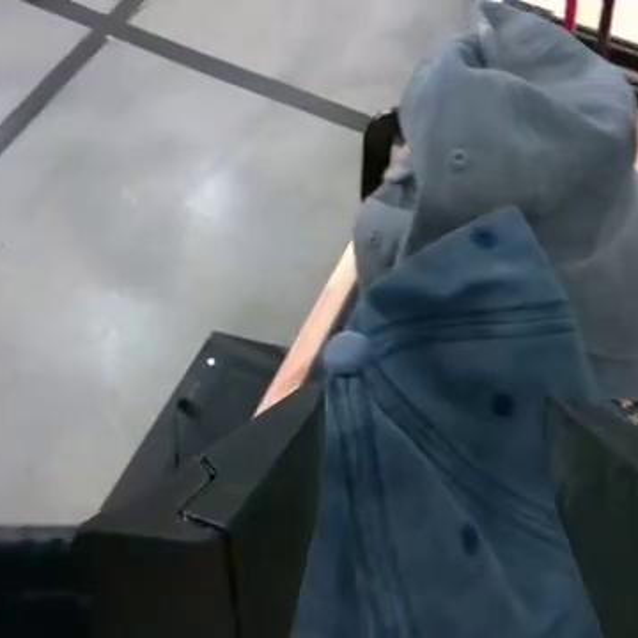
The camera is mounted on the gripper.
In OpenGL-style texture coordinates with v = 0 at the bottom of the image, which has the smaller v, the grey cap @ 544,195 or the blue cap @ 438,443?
The blue cap
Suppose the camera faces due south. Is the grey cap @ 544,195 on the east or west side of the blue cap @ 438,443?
West
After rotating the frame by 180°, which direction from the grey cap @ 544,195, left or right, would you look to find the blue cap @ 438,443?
Right
